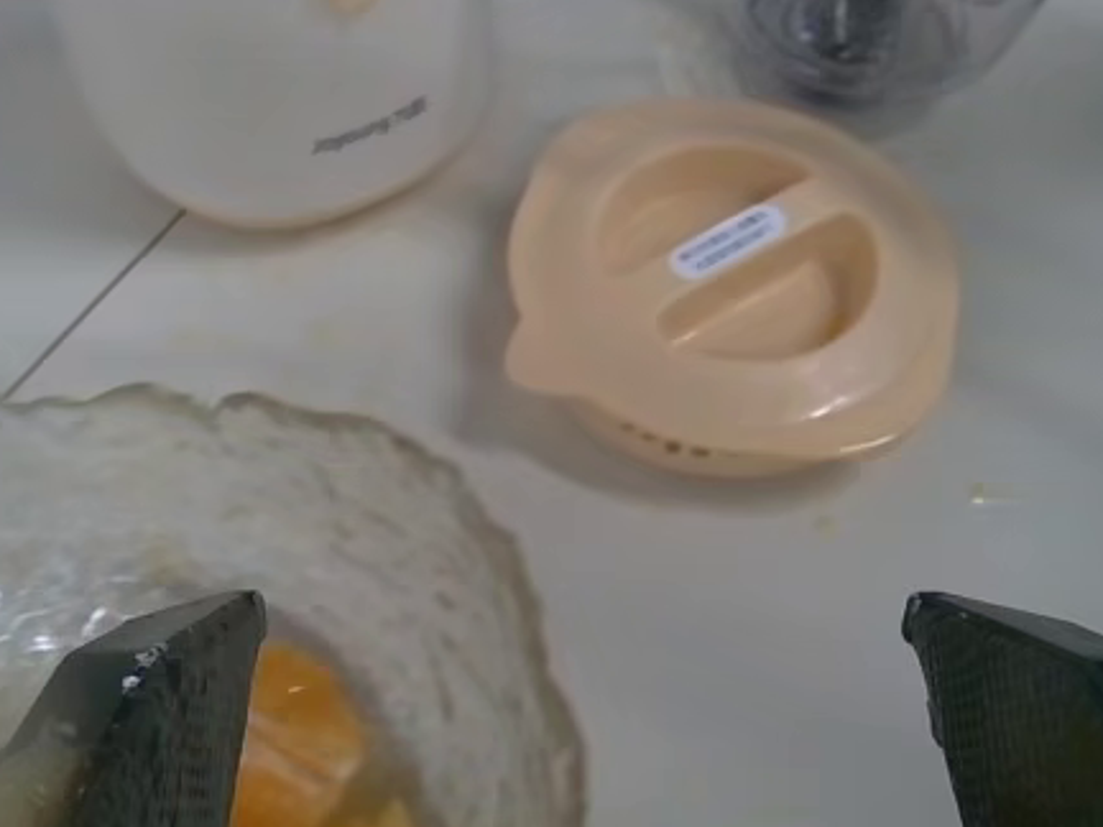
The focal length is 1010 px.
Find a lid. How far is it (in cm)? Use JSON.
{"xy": [734, 282], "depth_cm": 28.0}
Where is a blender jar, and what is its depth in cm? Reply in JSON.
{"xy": [846, 21], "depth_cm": 33.3}
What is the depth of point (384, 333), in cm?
29.9
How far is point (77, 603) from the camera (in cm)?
22.6
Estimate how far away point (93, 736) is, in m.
0.065
